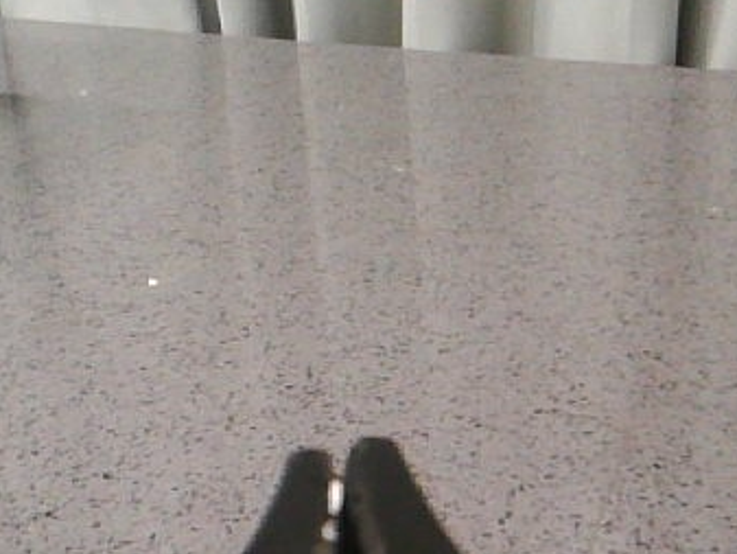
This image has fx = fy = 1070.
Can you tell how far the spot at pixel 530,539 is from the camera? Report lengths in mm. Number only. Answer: 328
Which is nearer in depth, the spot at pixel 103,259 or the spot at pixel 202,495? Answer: spot at pixel 202,495
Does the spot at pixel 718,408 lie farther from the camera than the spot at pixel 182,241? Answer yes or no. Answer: no
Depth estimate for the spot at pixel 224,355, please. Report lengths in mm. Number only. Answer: 422
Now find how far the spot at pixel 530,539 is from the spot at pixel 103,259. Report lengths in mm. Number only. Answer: 255
